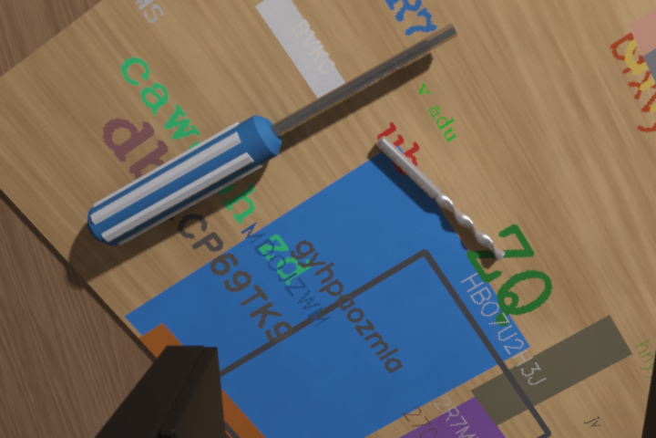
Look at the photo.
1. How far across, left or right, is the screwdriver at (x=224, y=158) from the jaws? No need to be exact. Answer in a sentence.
The left-right offset of the screwdriver at (x=224, y=158) with respect to the end effector is 0.06 m left.
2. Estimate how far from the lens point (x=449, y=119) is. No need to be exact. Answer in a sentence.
Point (x=449, y=119) sits 0.22 m from the camera.
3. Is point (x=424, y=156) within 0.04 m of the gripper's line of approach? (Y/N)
Y
